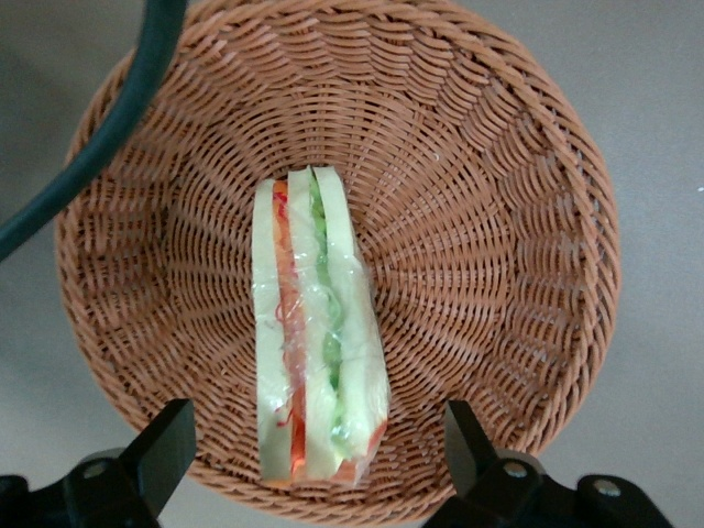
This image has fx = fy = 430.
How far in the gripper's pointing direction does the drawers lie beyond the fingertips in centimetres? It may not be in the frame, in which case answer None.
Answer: None
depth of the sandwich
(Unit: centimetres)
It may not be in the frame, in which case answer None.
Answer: 17.8
